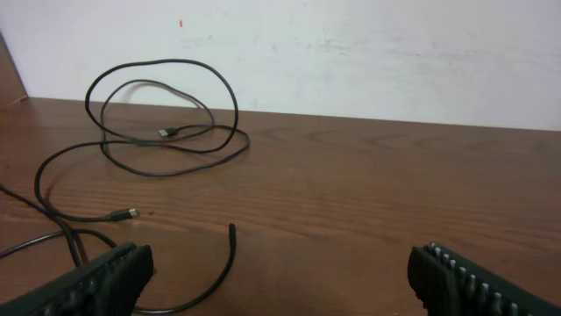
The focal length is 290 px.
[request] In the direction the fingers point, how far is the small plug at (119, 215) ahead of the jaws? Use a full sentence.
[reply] Counting only the direction the gripper points, the small plug at (119, 215) is ahead of the jaw tips by 189 millimetres.
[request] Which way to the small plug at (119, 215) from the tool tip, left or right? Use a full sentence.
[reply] To grasp the small plug at (119, 215), the jaws have to slide left.
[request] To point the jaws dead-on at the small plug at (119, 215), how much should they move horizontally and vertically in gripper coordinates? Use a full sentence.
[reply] Aligning the claw with the small plug at (119, 215) in gripper coordinates takes 185 millimetres to the left and 128 millimetres down.
